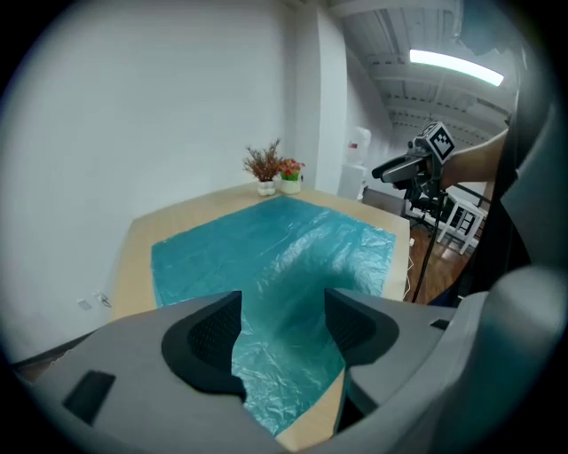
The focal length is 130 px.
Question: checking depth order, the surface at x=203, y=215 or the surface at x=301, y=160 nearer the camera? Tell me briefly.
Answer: The surface at x=203, y=215, by the look of it.

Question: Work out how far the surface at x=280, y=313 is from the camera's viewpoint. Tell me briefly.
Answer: Roughly 21.8 centimetres from the viewpoint.

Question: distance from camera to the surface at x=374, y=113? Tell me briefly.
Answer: I'd estimate 236.6 centimetres.

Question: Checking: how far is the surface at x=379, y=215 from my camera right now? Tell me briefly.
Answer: I'd estimate 54.0 centimetres.

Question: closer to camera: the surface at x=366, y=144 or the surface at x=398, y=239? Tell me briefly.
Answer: The surface at x=398, y=239 is closer.

